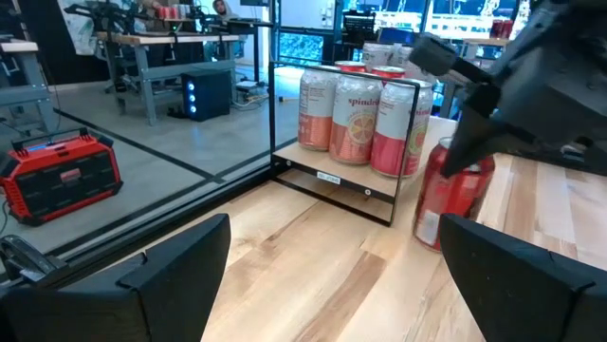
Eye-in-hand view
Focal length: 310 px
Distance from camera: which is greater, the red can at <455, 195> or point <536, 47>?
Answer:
I'd go with the red can at <455, 195>.
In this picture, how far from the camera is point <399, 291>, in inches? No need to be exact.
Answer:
Roughly 11 in from the viewpoint.
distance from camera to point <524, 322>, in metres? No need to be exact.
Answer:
Point <524, 322> sits about 0.07 m away.
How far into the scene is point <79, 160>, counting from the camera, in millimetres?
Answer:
1630 mm or so.
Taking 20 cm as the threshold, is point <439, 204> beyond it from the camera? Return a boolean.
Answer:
True
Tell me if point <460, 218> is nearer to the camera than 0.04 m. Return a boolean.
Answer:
False
